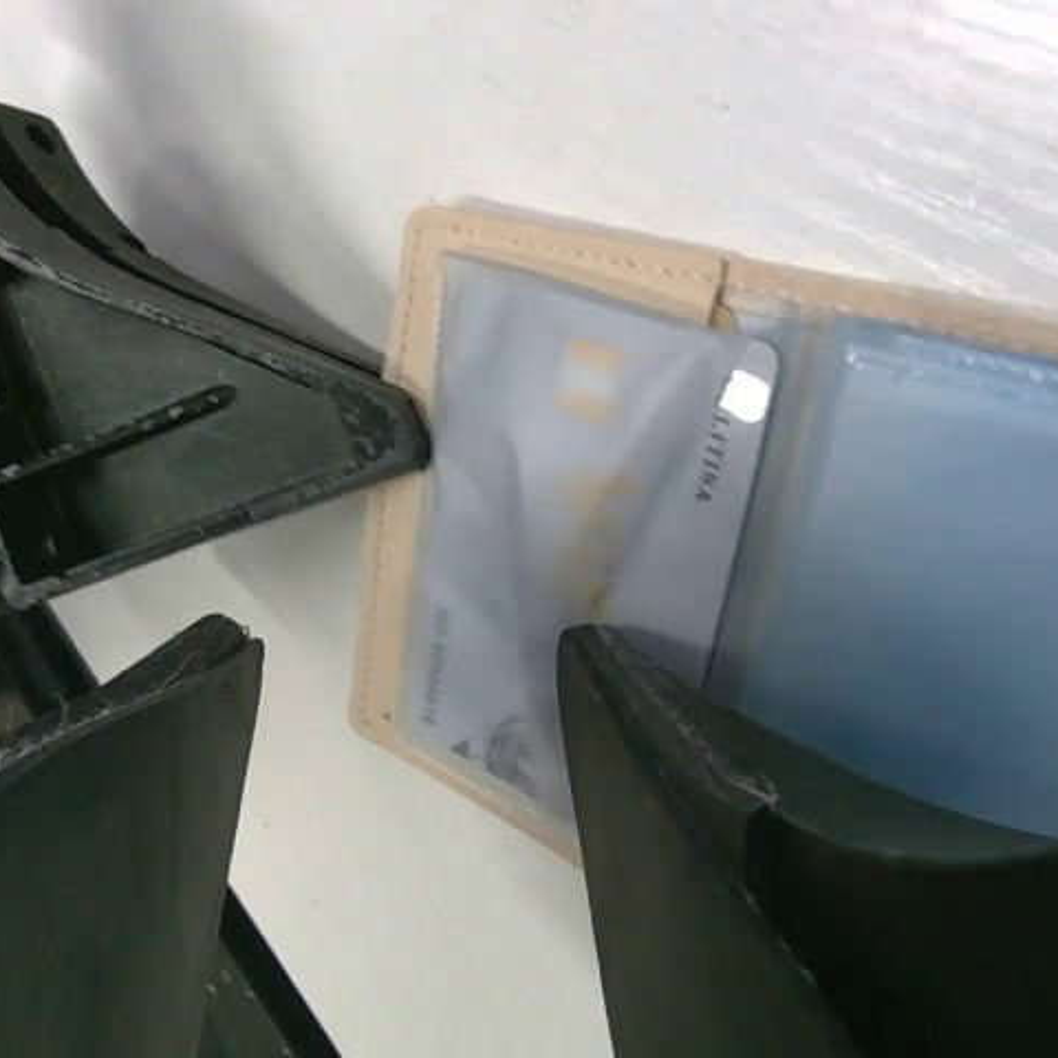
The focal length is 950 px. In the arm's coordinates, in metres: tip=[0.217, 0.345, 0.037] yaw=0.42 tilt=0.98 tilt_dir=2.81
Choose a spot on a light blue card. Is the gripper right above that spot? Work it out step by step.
Light blue card: at (576, 497)
Where the gripper would land: (531, 598)
Offset right in the image ≈ 0.009 m
Offset up in the image ≈ 0.020 m
Image right, in the arm's axes = (cos(yaw), sin(yaw)) = (cos(0.42), sin(0.42)) = (0.913, 0.408)
Image up, in the arm's axes = (-sin(yaw), cos(yaw)) = (-0.408, 0.913)
Move = offset right × image right + offset up × image up = 0.009 × (0.913, 0.408) + 0.020 × (-0.408, 0.913) = (0.000, 0.022) m
Target = tip + move = (0.217, 0.345) + (0.000, 0.022) = (0.217, 0.367) m
Distance to move = √(0.000² + 0.022²) = 0.022 m
Lined up (within 0.02 m)? 0.022 ≥ 0.02, so no
